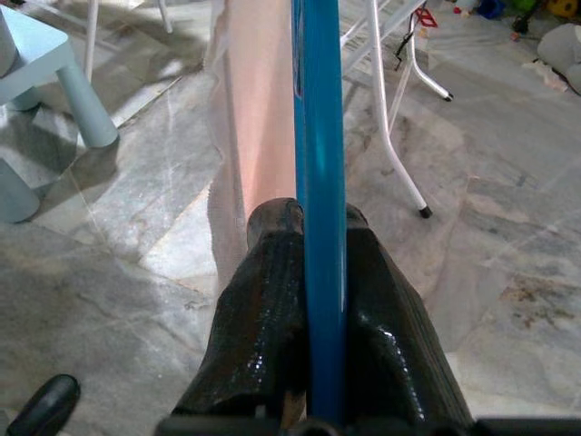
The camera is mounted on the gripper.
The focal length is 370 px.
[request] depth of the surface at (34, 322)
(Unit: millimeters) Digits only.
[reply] 717
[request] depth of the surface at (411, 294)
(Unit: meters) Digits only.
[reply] 0.063
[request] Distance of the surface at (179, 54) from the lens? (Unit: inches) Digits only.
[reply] 47.3
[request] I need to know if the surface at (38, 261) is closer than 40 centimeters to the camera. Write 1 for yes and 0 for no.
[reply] 0
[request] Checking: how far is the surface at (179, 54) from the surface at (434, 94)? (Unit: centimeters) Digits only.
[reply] 88.9
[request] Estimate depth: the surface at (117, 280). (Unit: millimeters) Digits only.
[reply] 784
